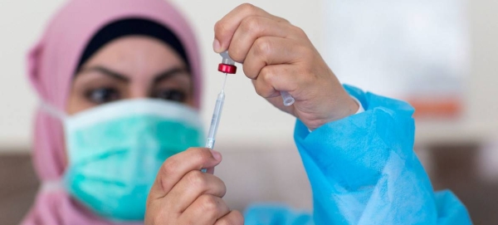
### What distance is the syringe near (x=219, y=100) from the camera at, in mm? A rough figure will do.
626

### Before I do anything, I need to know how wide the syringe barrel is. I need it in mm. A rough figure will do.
5

